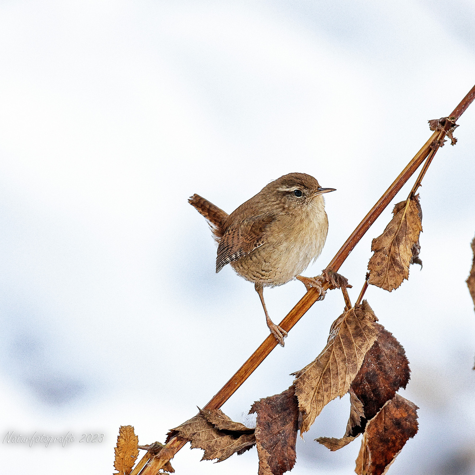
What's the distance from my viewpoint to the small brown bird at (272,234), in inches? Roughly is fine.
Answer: 12 inches
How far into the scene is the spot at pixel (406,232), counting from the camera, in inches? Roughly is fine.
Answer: 8 inches
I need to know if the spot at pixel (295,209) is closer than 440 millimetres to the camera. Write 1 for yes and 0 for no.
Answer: 1
